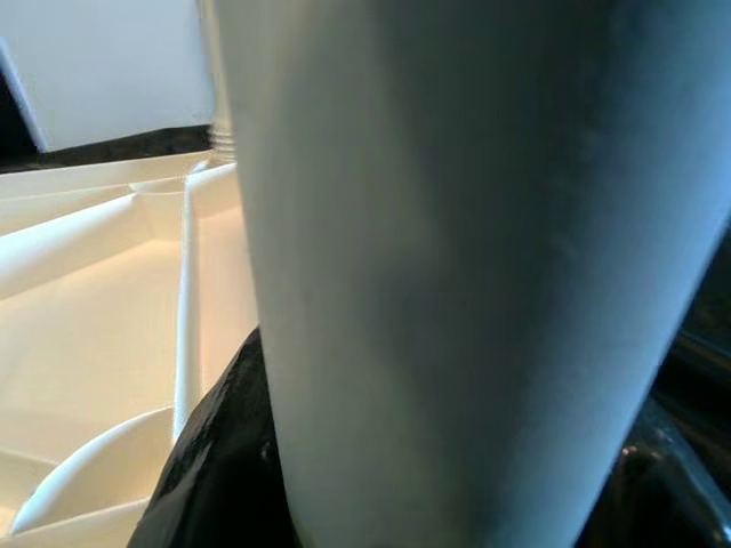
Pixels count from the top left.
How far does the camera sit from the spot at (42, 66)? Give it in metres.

0.403

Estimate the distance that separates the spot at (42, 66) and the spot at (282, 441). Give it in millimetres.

477

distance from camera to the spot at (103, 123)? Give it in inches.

16.8

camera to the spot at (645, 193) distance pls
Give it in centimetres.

4.6

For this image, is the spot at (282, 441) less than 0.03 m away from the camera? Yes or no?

no

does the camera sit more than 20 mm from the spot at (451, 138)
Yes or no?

yes

